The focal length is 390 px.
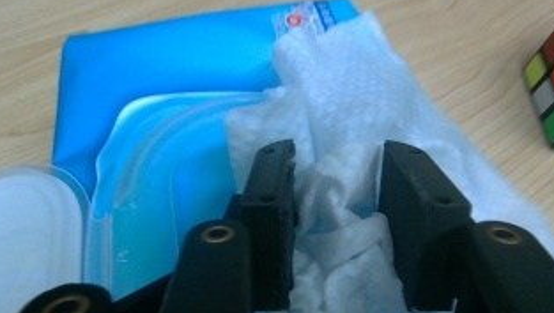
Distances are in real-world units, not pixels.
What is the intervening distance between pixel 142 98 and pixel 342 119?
68 mm

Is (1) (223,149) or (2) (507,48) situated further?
(2) (507,48)

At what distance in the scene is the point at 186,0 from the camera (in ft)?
0.812

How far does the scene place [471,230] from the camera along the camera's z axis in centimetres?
7.0

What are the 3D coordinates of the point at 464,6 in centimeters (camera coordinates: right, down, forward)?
(12.4, -10.0, 24.7)

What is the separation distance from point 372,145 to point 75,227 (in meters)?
0.090

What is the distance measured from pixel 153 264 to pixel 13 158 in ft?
0.446

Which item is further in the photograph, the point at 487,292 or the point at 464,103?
the point at 464,103

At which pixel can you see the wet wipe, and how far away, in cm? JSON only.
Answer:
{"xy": [344, 126], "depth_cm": 12.0}

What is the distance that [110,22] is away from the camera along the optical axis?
239 mm

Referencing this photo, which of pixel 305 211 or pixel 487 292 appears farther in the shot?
pixel 305 211

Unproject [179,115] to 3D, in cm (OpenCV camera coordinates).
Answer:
(-3.2, -1.3, 13.0)

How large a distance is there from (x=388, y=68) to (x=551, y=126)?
115mm

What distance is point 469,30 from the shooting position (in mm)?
235

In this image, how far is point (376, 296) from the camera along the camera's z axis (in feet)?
0.296

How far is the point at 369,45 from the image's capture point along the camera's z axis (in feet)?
0.470

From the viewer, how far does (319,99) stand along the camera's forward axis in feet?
0.410

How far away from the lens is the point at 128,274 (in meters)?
0.098
